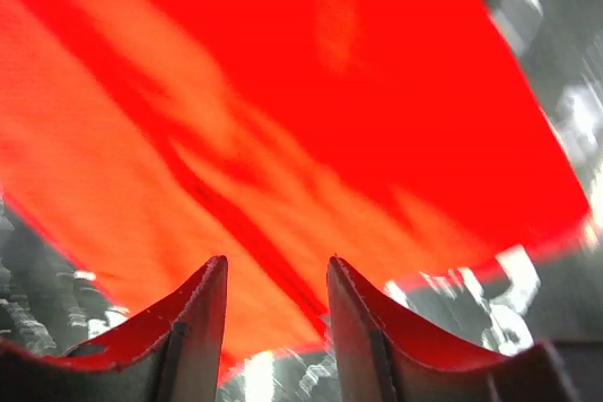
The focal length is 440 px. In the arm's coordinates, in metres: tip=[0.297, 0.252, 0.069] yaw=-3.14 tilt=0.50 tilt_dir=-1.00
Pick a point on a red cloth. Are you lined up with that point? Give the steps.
Red cloth: pixel (278, 103)
Where the gripper would land: (313, 197)
Offset right in the picture: about -0.015 m
Offset up in the picture: about 0.042 m
Picture right, in the arm's axes = (cos(yaw), sin(yaw)) = (cos(-3.14), sin(-3.14)) = (-1.000, -0.002)
Picture up, in the arm's axes = (-sin(yaw), cos(yaw)) = (0.002, -1.000)
Move = offset right * picture right + offset up * picture up = -0.015 * (-1.000, -0.002) + 0.042 * (0.002, -1.000) = (0.015, -0.042) m
Goal = tip + move = (0.297, 0.252) + (0.015, -0.042) = (0.312, 0.210) m
Length of the move = sqrt(0.015^2 + (-0.042)^2) = 0.045 m
Lined up (within 0.02 m)? 0.045 >= 0.02, so no
